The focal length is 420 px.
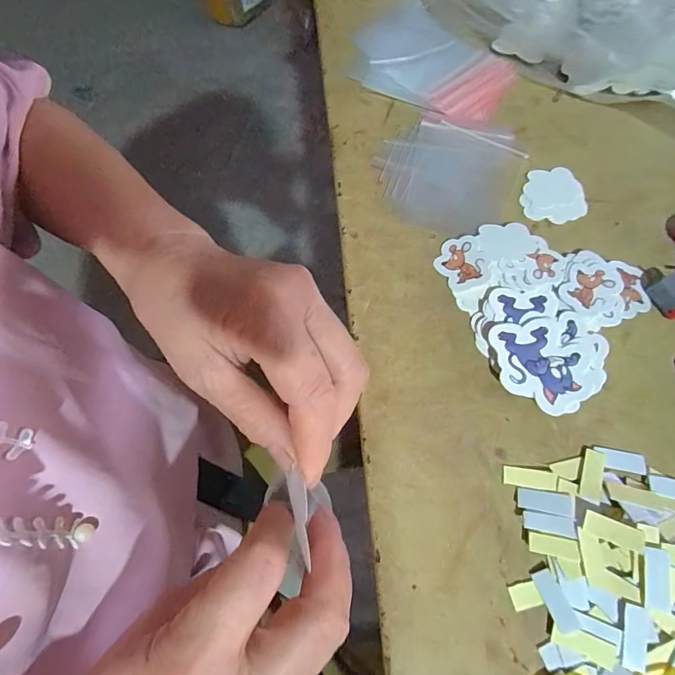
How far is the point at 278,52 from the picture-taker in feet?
4.384

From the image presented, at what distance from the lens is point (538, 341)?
25.7 cm

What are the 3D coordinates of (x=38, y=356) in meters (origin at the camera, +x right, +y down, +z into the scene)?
(-0.163, 0.010, 0.226)

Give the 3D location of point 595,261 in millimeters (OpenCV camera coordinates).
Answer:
(174, -51, 280)

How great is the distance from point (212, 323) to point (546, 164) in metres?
0.283

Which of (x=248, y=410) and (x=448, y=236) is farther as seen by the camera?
(x=448, y=236)

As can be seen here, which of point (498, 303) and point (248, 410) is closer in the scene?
point (248, 410)

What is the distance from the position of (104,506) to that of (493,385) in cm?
24.2

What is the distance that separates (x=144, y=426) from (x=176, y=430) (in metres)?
0.034

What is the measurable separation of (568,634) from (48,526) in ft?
0.877

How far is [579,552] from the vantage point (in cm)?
21.8

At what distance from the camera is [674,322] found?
0.879 feet

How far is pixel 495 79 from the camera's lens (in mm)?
339

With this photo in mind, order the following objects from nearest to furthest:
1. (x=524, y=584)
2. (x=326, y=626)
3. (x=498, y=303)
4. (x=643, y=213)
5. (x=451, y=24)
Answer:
(x=326, y=626) → (x=524, y=584) → (x=498, y=303) → (x=643, y=213) → (x=451, y=24)

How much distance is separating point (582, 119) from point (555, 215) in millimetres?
100

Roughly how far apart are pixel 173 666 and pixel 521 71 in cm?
44.4

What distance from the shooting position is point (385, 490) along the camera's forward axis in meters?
0.241

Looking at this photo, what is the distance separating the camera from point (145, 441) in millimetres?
299

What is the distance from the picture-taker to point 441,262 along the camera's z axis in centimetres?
28.9

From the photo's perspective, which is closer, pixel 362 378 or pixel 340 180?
pixel 362 378

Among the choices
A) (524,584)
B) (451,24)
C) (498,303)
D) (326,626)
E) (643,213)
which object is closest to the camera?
(326,626)

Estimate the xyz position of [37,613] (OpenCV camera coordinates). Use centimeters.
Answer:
(-14.4, 13.3, 20.0)

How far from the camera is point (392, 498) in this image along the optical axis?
239 millimetres
